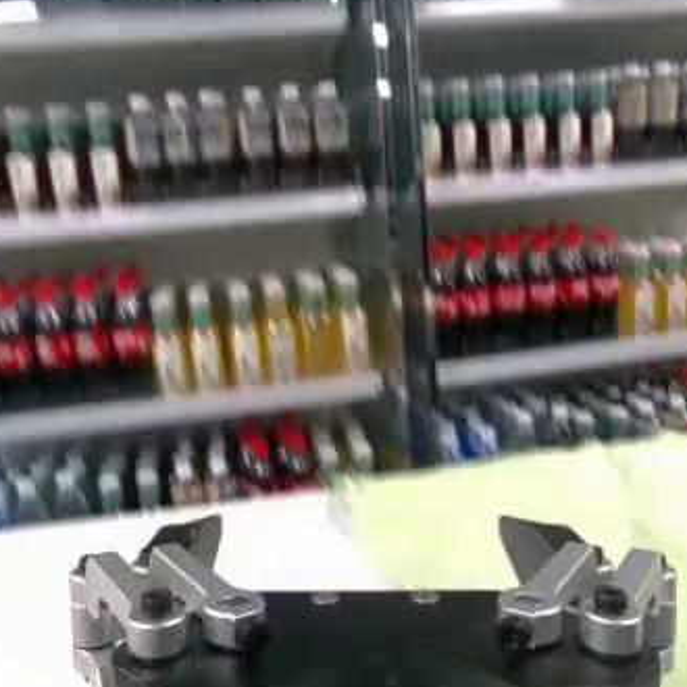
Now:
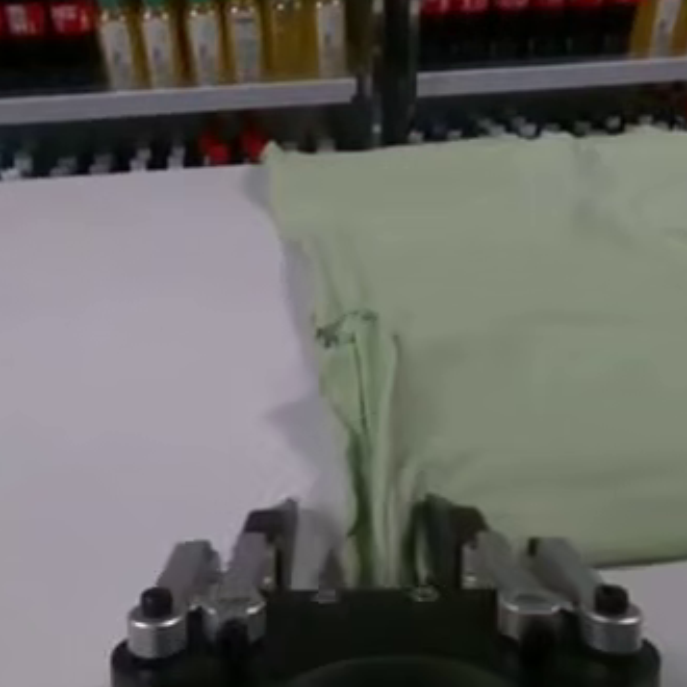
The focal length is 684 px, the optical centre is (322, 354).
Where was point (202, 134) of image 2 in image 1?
[240, 428]
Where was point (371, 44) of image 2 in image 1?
[393, 348]
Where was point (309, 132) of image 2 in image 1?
[336, 417]
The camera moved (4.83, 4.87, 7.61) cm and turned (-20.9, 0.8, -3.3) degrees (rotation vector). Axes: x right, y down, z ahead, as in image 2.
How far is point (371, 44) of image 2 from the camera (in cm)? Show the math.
In image 1: (393, 348)
Lens distortion: small
Without the rotation = (393, 348) rotated by (20.9, -0.8, 3.3) degrees = (396, 91)
Parallax in y = 91 − 44 = 47 px
Pixels from centre = 91 − 354 = -263 px
Depth = (focal length × move down − pixels from centre × move ahead) ÷ parallax = (684 × 4.87 − (-263) × 7.61) ÷ 47 = (3331.08 − (-2001.43)) ÷ 47 = 5332.51 ÷ 47 = 113.5 cm
